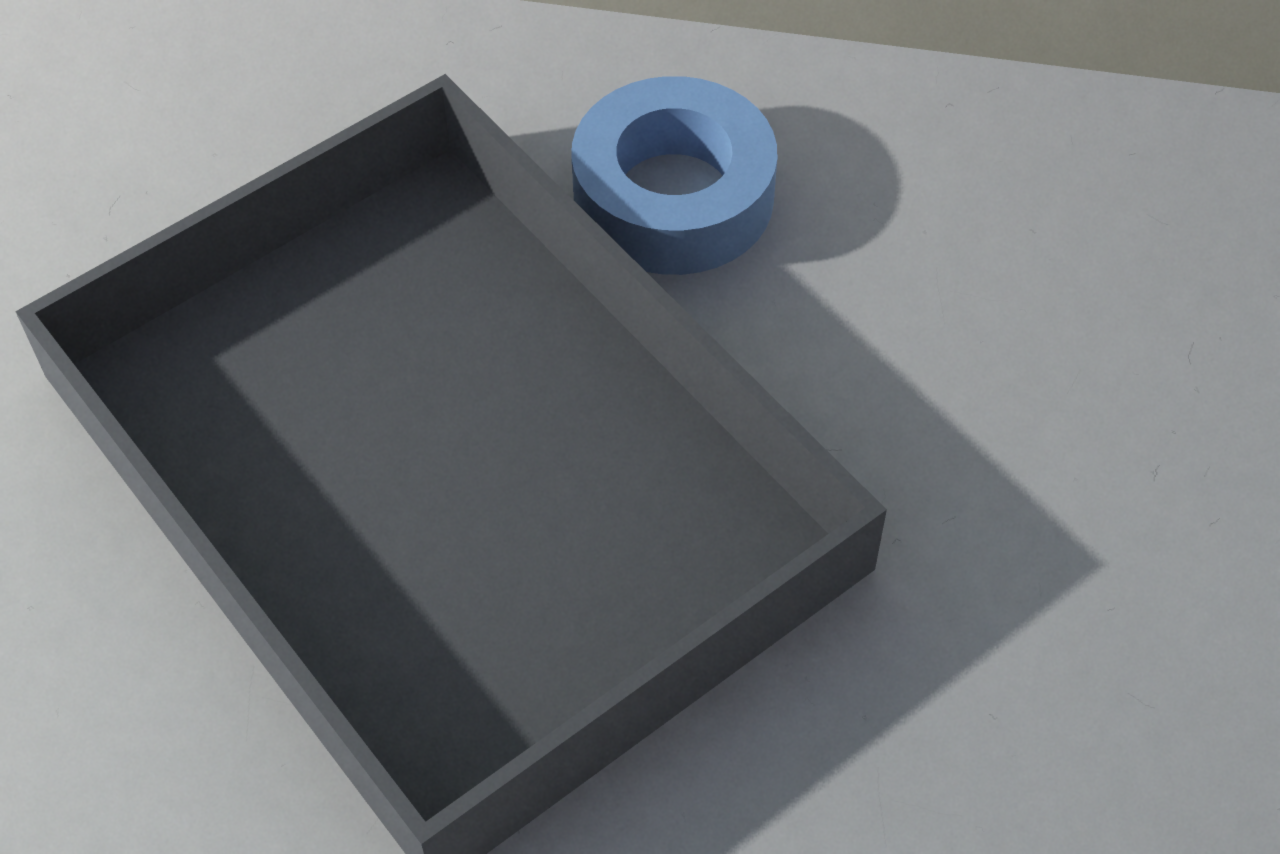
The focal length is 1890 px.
the spot at [539, 696] depth value (millimetres) = 447
point-to-point distance the spot at [399, 325]–the tray seen at [451, 464] (millimetres) = 47
the tray seen at [451, 464] depth (from camera) (millimetres) = 483
camera range to the spot at [1055, 616] (millimetres) = 461
